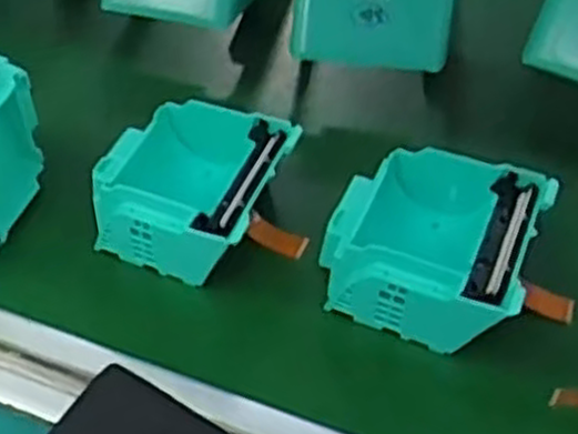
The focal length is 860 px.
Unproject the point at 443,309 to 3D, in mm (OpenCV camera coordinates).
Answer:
(57, 35, 330)

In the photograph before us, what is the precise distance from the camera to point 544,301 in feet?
1.222

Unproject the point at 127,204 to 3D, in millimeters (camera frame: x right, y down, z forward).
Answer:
(-68, -5, 359)

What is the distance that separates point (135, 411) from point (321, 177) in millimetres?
157

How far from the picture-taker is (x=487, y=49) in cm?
46.2

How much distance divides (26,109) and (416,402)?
217 millimetres

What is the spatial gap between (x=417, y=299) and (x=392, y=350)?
0.034m

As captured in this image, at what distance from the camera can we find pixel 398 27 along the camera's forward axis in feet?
1.406

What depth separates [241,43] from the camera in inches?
19.38

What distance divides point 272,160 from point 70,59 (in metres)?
0.189

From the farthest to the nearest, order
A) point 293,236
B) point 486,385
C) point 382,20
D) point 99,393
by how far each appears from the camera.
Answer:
point 382,20 > point 293,236 > point 486,385 > point 99,393

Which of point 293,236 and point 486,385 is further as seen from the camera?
point 293,236

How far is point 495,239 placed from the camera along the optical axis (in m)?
0.352

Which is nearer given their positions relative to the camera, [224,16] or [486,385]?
[486,385]

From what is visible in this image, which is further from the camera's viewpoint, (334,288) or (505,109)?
(505,109)

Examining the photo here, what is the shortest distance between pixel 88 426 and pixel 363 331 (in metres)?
0.118

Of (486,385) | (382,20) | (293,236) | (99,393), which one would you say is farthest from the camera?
(382,20)

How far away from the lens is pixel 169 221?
0.352 metres

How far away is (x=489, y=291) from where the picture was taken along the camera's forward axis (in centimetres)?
33.3

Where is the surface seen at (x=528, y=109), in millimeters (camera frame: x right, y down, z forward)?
(116, -53, 432)

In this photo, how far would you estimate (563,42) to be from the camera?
0.431 m

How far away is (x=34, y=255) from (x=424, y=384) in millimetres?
179

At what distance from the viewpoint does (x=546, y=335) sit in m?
0.358
